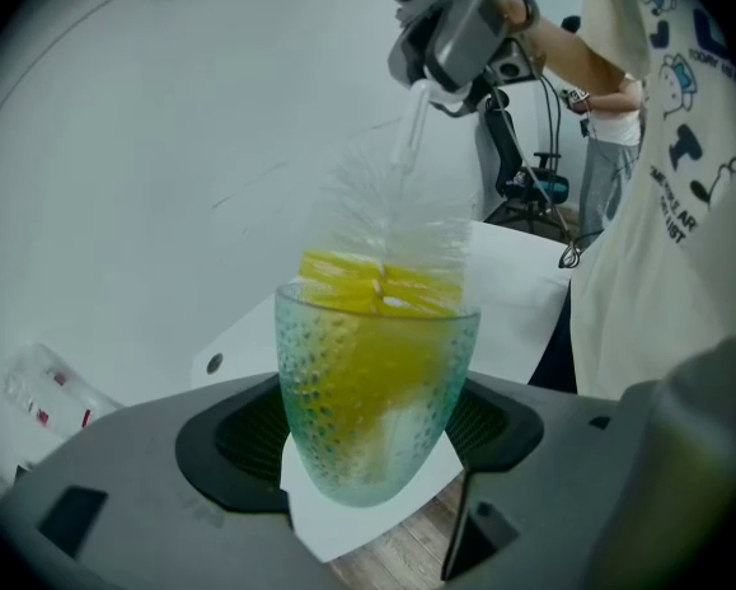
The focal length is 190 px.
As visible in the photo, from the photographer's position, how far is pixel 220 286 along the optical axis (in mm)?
617

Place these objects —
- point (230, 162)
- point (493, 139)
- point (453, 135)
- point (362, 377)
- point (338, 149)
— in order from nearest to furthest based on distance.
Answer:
point (362, 377) → point (230, 162) → point (338, 149) → point (453, 135) → point (493, 139)

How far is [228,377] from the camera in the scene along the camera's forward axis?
0.375 m

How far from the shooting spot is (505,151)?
3.624 feet

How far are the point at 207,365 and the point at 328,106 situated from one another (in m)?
0.988

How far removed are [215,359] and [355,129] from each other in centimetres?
97.6

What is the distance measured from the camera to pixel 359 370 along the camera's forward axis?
0.049 meters

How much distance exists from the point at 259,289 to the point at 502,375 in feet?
2.626

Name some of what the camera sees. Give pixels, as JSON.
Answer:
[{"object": "clear dimpled cup", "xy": [373, 385]}]

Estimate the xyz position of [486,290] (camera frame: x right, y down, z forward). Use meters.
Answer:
(0.218, -0.006, 0.324)

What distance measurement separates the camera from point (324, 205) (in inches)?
28.43

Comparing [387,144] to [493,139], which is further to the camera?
[493,139]

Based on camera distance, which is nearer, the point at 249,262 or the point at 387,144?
the point at 249,262

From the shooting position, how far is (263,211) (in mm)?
602

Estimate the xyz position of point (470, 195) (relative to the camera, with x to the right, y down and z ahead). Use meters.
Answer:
(0.767, -0.725, 1.212)

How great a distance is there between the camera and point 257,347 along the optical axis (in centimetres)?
41.5

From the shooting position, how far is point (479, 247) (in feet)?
1.308

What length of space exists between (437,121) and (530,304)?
3.727 ft
